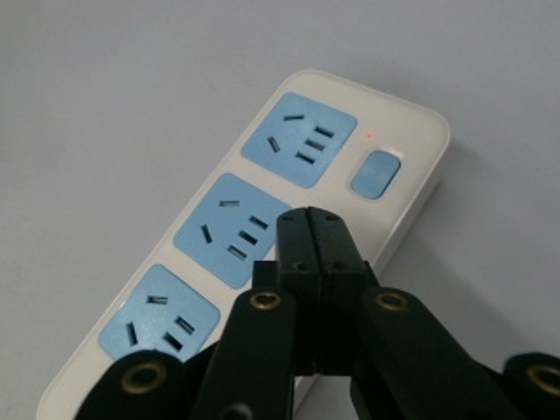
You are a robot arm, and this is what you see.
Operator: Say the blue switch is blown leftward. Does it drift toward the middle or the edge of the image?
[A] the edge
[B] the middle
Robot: [B]
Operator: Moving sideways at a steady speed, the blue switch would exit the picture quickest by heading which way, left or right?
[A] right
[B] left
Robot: [A]
